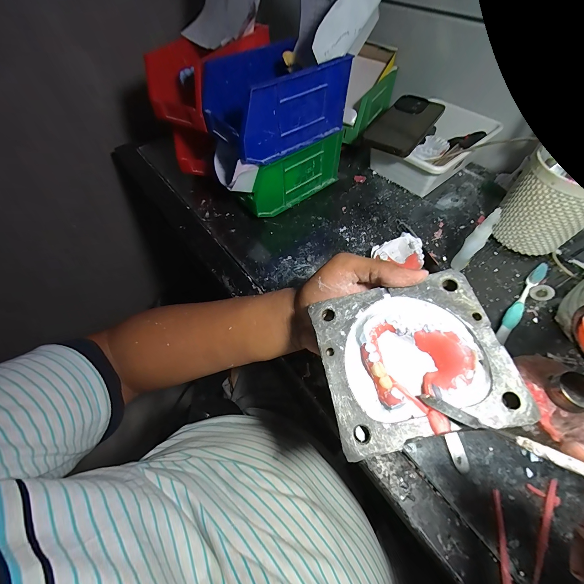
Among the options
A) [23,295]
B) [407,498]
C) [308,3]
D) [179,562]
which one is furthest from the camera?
[23,295]

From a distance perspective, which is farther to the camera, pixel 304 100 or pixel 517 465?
pixel 304 100

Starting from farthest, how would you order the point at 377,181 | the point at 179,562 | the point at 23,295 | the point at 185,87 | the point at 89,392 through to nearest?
the point at 23,295 → the point at 377,181 → the point at 185,87 → the point at 89,392 → the point at 179,562

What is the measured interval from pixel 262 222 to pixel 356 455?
0.329 meters

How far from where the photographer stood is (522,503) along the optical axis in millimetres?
224

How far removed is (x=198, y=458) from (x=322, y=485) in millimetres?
139

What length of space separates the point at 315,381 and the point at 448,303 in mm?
153

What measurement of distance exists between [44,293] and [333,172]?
85.5 cm

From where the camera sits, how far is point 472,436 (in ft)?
0.825

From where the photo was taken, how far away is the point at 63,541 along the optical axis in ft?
0.534

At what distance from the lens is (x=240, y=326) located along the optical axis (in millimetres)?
273

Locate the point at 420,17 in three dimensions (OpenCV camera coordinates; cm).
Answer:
(20.6, -44.0, 42.7)

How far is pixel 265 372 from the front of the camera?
455 millimetres

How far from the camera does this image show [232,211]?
0.422m

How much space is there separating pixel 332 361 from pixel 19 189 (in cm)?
74.6

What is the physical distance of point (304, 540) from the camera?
23.4 centimetres

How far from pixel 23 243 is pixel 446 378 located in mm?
896

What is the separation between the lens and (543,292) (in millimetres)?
315

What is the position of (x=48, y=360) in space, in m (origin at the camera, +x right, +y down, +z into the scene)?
(-0.241, 0.068, 0.264)

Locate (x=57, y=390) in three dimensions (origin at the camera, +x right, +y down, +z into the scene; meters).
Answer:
(-0.219, 0.092, 0.248)

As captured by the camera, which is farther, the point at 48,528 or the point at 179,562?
the point at 179,562

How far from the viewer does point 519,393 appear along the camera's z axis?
17.6 cm

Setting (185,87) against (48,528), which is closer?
(48,528)
